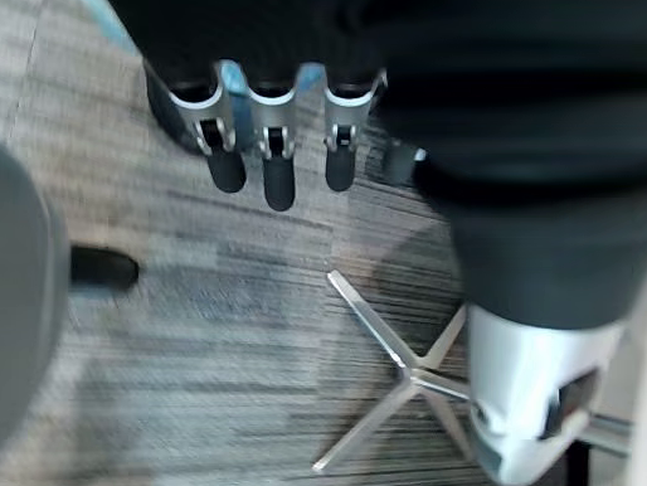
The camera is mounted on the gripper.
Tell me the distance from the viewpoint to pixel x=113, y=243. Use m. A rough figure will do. I'd estimate 0.53 m.
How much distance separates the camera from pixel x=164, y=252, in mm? I'd say 551 mm.
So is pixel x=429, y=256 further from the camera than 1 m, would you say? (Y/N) N
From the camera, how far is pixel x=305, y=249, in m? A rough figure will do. That's 0.64 m.
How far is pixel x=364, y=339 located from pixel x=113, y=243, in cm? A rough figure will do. That's roughly 42 cm.
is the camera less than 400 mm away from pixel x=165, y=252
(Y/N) N
